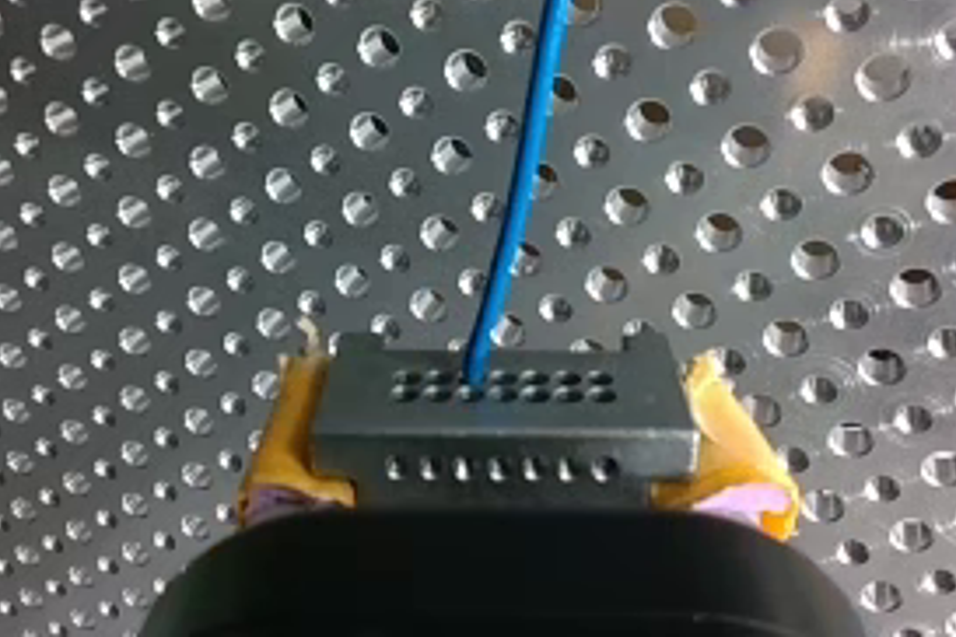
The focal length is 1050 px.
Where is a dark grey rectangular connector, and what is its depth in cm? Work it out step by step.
Location: (572, 432)
Endpoints: (313, 423), (691, 419)
Apparent span = √((691 − 313)² + (423 − 419)²) = 378 px
Real span ≈ 4.2 cm
Distance = focal length × real span ÷ apparent span = 1050 × 4.2 ÷ 378 = 11.7 cm
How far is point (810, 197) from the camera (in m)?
0.214
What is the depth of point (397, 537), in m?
0.081
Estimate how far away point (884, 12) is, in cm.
19.4
